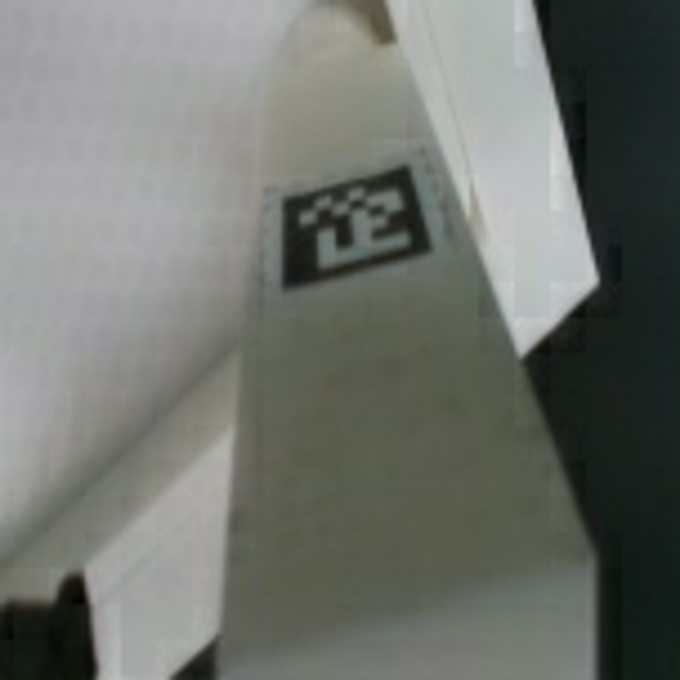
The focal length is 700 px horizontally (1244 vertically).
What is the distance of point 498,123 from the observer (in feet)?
0.517

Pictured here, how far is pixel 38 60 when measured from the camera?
171 mm

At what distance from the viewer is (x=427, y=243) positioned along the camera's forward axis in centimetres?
9.8

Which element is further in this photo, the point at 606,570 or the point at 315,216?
the point at 606,570

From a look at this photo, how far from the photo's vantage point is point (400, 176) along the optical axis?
0.369 ft

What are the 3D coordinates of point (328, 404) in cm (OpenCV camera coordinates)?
(-0.1, 0.4, 7.9)

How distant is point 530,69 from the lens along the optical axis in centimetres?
15.5

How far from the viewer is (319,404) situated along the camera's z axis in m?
0.080

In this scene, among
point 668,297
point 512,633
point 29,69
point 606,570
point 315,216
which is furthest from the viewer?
point 606,570

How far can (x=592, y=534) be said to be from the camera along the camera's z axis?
223 mm

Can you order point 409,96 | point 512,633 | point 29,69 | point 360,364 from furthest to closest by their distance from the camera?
point 29,69 → point 409,96 → point 360,364 → point 512,633

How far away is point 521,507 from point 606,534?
173 mm

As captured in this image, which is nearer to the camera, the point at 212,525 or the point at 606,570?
the point at 212,525

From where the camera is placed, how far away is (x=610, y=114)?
0.188m

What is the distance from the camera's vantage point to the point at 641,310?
204 millimetres

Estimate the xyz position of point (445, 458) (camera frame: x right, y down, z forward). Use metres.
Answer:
(0.010, 0.007, 0.071)

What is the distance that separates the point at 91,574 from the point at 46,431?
0.103 feet

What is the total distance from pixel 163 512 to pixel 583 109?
12.4cm

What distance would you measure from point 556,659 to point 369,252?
0.045m

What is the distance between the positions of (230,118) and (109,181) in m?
0.032

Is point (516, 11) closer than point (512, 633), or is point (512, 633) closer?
point (512, 633)

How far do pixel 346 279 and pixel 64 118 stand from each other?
4.30 inches

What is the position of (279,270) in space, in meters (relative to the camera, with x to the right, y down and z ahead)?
(-0.009, -0.006, 0.101)
